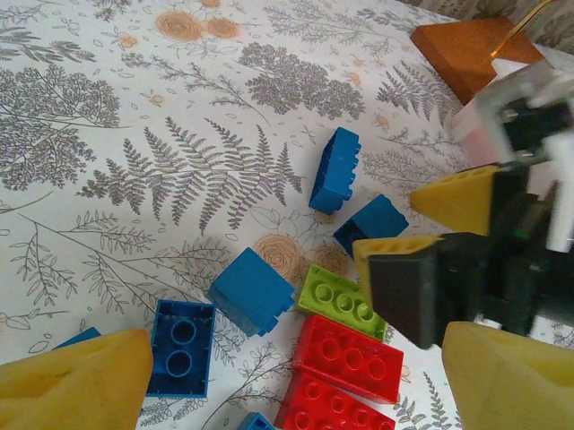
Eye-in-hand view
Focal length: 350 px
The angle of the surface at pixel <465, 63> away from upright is 89 degrees.
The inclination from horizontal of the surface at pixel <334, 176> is 1 degree.
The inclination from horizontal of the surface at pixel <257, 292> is 1 degree.
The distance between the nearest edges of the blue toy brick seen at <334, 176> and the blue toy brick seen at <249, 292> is 2.9in.
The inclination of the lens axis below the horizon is 58 degrees.
